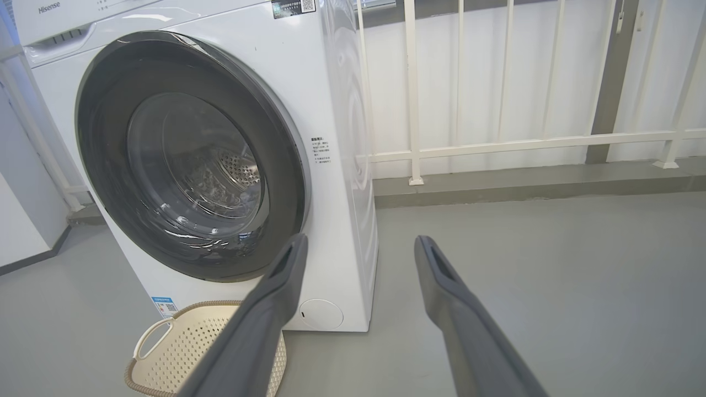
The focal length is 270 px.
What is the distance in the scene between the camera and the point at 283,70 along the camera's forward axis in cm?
40.2

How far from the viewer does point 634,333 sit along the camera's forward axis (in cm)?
51.0

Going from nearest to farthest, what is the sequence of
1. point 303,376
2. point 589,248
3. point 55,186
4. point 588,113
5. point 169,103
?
point 169,103 → point 303,376 → point 589,248 → point 588,113 → point 55,186

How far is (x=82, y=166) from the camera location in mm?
515

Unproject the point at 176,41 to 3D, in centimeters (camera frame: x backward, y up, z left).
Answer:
(-37.3, 22.0, 24.8)

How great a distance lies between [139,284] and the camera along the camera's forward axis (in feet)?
2.973

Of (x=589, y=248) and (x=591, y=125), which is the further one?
(x=591, y=125)

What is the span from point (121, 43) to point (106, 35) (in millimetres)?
79

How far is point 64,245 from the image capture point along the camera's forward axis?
129.0 cm

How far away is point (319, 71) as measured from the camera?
394mm

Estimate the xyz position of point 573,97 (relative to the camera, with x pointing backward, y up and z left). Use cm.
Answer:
(-101.8, 38.3, -85.9)

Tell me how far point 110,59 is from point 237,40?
205 mm

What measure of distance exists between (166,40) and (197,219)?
0.345 m

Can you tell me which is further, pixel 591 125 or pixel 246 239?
pixel 591 125

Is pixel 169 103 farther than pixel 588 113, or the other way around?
pixel 588 113

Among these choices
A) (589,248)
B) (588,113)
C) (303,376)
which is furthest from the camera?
(588,113)

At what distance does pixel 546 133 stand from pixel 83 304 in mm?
1795

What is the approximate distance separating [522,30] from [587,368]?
106.9cm

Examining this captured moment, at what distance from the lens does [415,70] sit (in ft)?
3.246

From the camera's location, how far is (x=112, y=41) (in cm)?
42.8

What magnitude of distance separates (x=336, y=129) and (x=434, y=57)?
827 millimetres

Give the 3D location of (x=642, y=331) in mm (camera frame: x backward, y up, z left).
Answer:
(-509, -271, -585)

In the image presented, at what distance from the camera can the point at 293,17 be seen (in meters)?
0.375
